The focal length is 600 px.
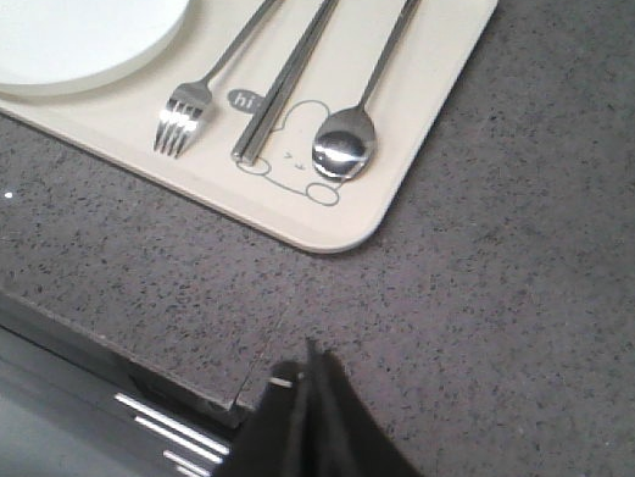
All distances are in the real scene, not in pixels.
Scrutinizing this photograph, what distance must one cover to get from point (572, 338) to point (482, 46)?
214 mm

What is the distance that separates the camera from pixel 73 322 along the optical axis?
0.995 feet

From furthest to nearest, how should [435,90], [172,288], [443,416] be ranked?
[435,90] > [172,288] > [443,416]

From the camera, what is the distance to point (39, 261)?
32.1 centimetres

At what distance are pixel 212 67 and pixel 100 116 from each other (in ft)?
0.25

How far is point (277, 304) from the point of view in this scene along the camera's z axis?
12.41 inches

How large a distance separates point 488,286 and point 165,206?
185 millimetres

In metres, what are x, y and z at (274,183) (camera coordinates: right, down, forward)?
(-0.025, -0.032, 0.354)

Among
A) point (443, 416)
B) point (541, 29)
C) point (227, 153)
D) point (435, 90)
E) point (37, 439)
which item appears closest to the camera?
point (443, 416)

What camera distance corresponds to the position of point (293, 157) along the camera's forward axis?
36.4 centimetres

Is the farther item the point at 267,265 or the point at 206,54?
the point at 206,54

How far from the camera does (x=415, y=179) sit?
361 millimetres

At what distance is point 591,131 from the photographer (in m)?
0.39

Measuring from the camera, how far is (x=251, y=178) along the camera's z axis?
355mm

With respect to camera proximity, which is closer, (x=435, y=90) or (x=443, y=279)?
(x=443, y=279)

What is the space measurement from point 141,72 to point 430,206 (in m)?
0.21

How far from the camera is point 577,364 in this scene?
1.002 ft

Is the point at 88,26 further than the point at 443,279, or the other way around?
the point at 88,26

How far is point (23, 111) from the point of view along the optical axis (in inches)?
14.61

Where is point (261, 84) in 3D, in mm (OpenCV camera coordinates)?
(-37, -101, 394)

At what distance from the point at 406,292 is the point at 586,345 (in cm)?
9.3

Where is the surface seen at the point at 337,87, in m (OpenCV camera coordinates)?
(0.013, -0.099, 0.396)

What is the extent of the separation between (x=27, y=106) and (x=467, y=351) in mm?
300
